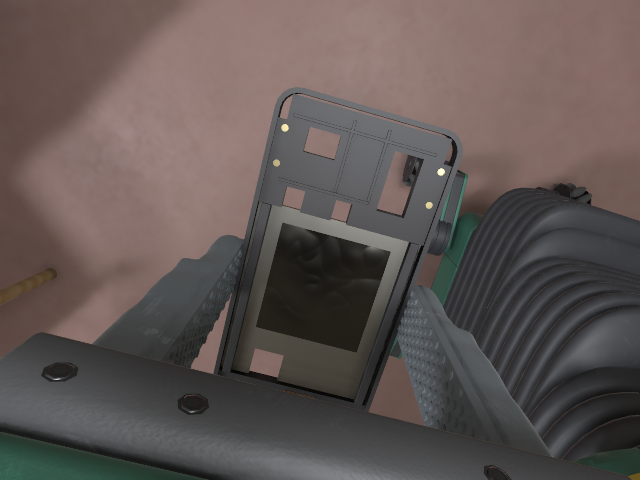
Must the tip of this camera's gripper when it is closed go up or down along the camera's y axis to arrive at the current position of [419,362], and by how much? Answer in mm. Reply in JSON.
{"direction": "down", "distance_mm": 23}

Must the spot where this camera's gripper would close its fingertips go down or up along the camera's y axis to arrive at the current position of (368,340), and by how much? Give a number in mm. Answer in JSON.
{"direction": "down", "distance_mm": 26}

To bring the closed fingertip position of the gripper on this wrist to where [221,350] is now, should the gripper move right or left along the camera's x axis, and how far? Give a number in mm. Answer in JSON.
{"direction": "left", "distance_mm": 46}

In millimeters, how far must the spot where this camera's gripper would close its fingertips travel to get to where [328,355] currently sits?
34

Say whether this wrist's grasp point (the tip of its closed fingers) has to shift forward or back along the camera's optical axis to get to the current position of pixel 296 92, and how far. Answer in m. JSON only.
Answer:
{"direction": "back", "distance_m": 0.029}

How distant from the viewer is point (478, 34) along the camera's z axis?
3.423 ft

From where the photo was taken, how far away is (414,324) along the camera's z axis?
164mm

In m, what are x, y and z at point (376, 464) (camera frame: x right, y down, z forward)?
(0.009, 0.034, 0.062)

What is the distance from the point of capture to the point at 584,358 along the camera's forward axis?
17.91 inches

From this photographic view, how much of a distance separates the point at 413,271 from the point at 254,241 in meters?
0.069

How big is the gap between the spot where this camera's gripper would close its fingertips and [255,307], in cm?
3.2

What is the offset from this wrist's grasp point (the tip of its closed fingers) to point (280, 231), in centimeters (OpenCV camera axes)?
(-1.8, -2.4, -0.9)

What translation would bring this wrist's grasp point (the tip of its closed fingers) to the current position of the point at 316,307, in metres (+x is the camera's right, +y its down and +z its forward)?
(-0.003, 0.010, 0.000)

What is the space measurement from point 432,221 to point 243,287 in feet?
0.278

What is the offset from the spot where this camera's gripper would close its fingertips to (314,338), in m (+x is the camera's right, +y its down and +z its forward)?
(-0.004, 0.025, 0.005)

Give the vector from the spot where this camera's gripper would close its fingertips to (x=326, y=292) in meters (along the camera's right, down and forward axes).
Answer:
(0.002, 0.003, -0.002)

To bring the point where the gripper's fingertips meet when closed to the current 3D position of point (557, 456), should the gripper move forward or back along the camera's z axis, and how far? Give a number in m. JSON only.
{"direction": "forward", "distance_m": 0.229}

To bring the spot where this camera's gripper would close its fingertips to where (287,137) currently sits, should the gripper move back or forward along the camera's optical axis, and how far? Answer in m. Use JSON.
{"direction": "back", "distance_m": 0.023}

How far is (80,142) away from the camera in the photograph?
1.142 meters

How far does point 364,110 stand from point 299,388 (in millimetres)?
128
